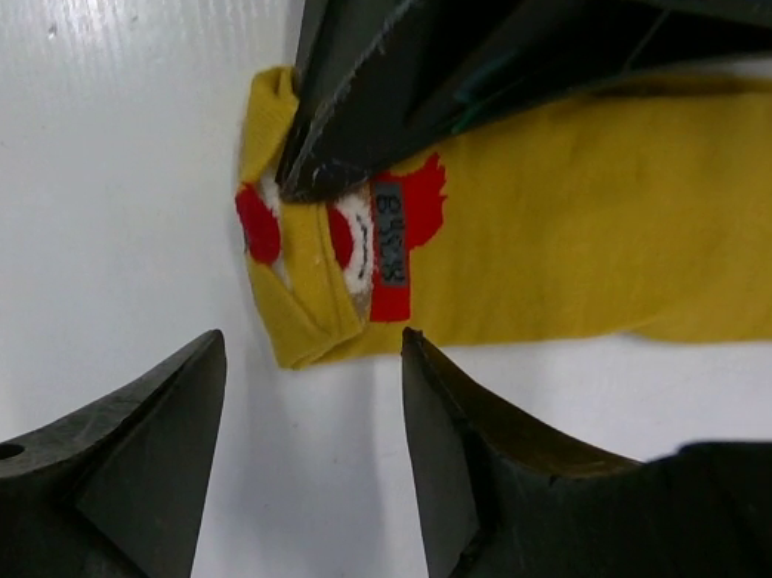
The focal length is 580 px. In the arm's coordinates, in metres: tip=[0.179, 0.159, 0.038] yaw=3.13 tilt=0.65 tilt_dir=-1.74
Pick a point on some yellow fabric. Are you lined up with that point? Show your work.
Yellow fabric: pixel (630, 209)
Spot straight below the gripper: (307, 329)
Gap right in the image ~ 0.103 m
Gap up in the image ~ 0.031 m
Image right, in the arm's axes = (cos(yaw), sin(yaw)) = (cos(3.13), sin(3.13)) = (-1.000, 0.012)
Image up, in the arm's axes = (-sin(yaw), cos(yaw)) = (-0.012, -1.000)
Move = gap right * image right + gap up * image up = 0.103 * (-1.000, 0.012) + 0.031 * (-0.012, -1.000) = (-0.103, -0.030) m
Goal = tip + move = (0.179, 0.159) + (-0.103, -0.030) = (0.076, 0.129) m
Length of the move = sqrt((-0.103)**2 + (-0.030)**2) = 0.107 m
Lined up (within 0.02 m)? 0.107 >= 0.02, so no
